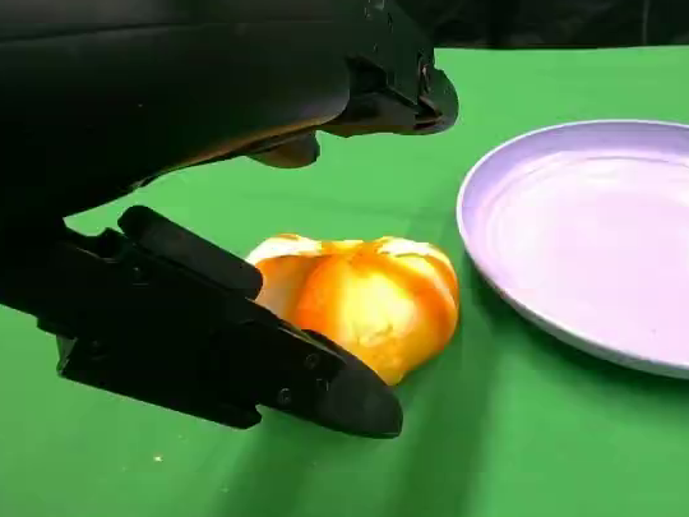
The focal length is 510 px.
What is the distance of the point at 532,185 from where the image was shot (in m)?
0.304

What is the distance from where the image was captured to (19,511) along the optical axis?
19.2 cm

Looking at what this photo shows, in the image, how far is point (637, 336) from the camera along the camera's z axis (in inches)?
8.43

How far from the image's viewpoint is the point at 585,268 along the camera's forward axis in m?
0.251

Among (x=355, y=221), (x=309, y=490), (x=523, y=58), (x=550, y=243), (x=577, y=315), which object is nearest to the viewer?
(x=309, y=490)

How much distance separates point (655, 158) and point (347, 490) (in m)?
0.275

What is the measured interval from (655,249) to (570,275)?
5.0 centimetres

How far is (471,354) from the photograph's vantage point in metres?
0.221

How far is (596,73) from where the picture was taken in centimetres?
45.0

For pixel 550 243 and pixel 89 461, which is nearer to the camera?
pixel 89 461

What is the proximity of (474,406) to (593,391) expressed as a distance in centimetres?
4.9

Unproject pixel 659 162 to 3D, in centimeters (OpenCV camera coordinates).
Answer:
(19.7, -6.0, 30.6)

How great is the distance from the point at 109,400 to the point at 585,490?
19.8 cm

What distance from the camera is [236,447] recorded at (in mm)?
201

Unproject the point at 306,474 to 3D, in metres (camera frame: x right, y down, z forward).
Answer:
(-0.014, 0.081, 0.188)

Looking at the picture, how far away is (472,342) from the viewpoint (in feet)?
0.742

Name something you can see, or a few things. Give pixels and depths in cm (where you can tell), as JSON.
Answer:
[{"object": "roll", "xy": [365, 300], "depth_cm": 19.2}, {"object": "plate", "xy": [518, 287]}]

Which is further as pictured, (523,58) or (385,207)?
(523,58)
